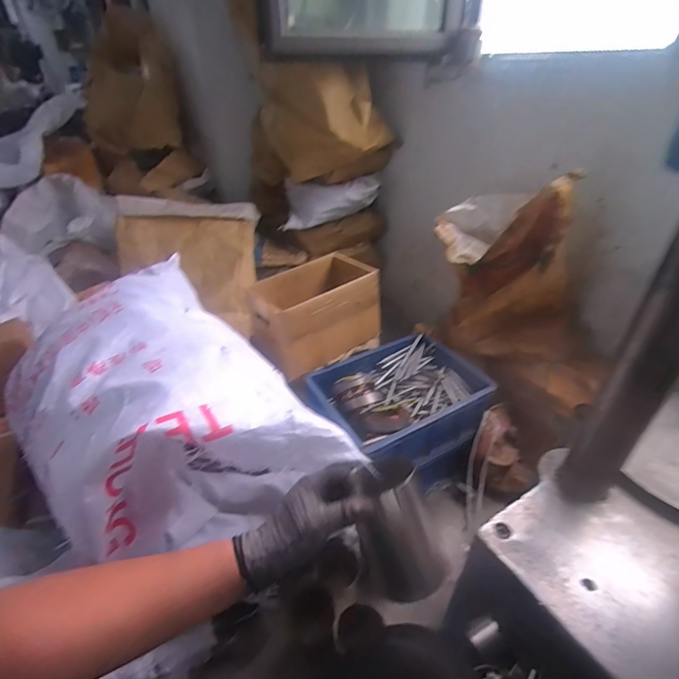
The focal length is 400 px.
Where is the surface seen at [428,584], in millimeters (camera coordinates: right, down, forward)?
(97, 268, 436)

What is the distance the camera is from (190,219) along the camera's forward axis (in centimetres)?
166.6

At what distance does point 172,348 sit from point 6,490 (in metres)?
0.634

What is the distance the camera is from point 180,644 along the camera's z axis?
0.631 metres

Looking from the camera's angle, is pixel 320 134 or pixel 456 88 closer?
pixel 456 88

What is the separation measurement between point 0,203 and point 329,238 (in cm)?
123.1

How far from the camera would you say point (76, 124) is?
1.856 m

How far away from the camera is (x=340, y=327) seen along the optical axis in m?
1.058

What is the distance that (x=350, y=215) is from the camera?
5.228 feet

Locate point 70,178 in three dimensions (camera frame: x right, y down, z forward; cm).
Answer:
(-104.1, -62.3, 154.3)

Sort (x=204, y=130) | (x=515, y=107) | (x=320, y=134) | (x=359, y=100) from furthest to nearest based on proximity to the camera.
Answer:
(x=204, y=130)
(x=320, y=134)
(x=359, y=100)
(x=515, y=107)

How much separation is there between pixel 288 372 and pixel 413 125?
102.1 cm

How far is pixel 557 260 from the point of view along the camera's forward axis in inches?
38.73

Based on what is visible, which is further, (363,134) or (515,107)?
(363,134)

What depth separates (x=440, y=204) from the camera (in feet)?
4.760

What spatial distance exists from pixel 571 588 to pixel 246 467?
0.443 m

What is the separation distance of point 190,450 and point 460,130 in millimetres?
1254

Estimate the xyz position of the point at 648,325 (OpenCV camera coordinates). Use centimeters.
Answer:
(33.1, -1.5, 42.8)

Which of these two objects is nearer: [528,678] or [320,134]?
[528,678]

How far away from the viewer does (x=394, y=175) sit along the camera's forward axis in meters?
1.608

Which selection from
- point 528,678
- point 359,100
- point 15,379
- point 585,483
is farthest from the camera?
point 359,100

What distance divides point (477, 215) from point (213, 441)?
99.7cm

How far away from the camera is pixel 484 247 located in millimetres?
1148
